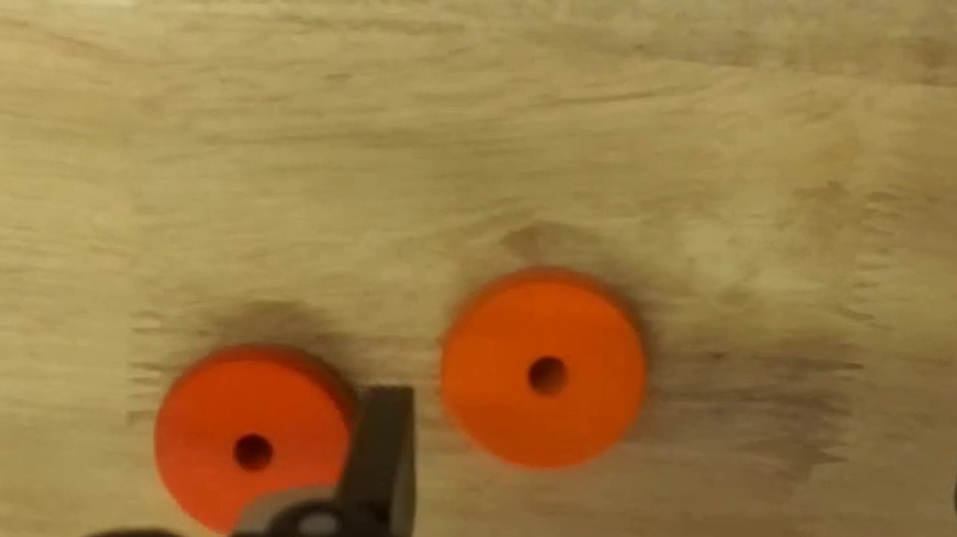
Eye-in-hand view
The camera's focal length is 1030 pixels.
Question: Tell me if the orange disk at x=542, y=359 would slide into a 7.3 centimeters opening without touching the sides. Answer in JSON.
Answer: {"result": true}

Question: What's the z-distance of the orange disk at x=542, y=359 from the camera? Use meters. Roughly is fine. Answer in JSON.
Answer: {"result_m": 0.18}

